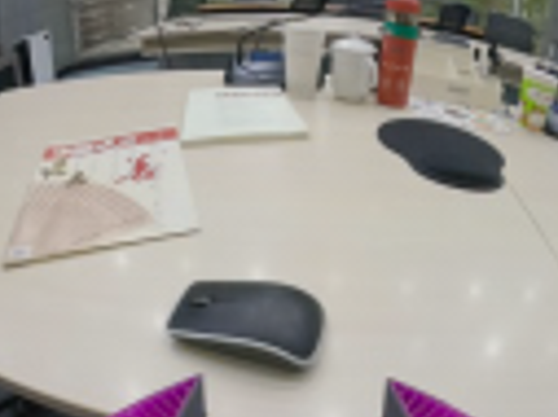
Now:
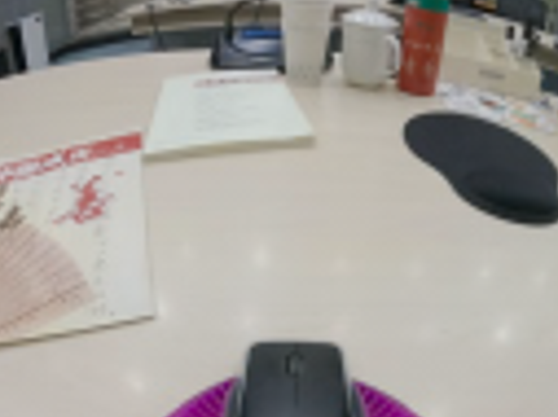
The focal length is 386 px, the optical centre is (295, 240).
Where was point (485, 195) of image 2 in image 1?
[436, 170]
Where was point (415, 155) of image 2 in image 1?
[384, 146]
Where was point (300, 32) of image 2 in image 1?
[298, 57]
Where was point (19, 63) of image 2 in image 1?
[26, 78]
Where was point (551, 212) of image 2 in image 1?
[490, 185]
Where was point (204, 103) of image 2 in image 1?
[224, 108]
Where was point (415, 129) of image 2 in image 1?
[387, 129]
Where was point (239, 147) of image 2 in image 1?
[253, 138]
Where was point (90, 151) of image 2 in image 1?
[135, 138]
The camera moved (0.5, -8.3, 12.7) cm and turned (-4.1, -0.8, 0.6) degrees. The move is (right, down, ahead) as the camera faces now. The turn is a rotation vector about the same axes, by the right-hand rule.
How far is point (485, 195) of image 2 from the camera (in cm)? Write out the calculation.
Match in image 1: (436, 170)
Lens distortion: too large to triangulate
Depth ≈ 33.2 cm
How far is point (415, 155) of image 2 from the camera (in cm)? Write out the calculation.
Match in image 1: (384, 146)
Lens distortion: too large to triangulate
Depth ≈ 39.9 cm
